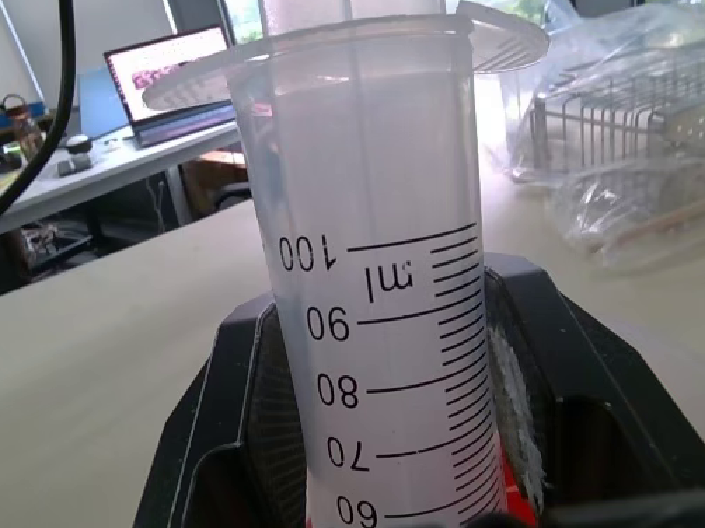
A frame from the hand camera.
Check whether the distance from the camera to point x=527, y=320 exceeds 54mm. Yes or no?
Yes.
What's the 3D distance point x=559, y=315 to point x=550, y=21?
480mm.
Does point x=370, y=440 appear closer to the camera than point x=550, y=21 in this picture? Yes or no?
Yes.
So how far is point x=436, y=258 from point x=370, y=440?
27mm.
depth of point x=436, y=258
73mm.
